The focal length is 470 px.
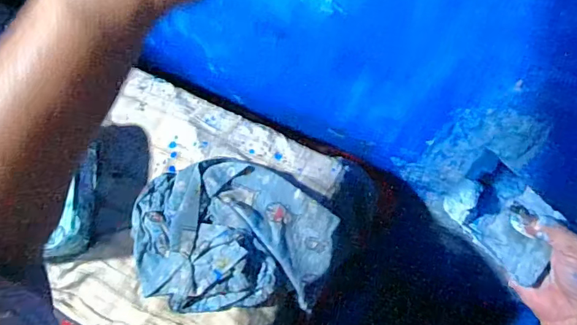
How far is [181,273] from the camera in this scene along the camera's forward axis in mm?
621

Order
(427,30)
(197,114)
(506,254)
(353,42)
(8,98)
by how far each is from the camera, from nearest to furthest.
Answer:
1. (8,98)
2. (506,254)
3. (427,30)
4. (353,42)
5. (197,114)

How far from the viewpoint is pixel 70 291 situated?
66.7 cm

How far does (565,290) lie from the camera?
40.9 centimetres

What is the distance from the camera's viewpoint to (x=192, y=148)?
70.8 cm

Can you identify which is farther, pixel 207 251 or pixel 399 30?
pixel 207 251

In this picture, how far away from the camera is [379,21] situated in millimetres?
523

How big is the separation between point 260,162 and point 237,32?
7.65 inches

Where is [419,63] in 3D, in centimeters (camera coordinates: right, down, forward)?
(15.7, -11.8, 55.7)

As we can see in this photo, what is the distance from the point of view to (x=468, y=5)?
0.443m

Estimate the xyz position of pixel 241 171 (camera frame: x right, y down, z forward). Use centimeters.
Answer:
(-6.6, 1.2, 65.6)

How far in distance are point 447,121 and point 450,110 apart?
0.023m

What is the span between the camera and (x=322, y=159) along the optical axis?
27.90 inches

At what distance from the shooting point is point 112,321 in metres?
0.643

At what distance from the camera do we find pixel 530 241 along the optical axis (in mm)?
425

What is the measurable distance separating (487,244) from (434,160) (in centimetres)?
29.9

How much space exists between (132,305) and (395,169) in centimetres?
45.0

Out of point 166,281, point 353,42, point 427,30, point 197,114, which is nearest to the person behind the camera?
point 427,30

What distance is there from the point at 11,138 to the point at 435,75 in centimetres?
45.4

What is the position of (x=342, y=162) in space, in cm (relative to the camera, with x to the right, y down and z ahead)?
(8.1, 0.0, 70.8)

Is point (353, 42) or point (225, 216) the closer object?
point (353, 42)

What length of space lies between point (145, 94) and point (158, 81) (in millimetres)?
30

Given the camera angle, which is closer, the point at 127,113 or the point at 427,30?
the point at 427,30
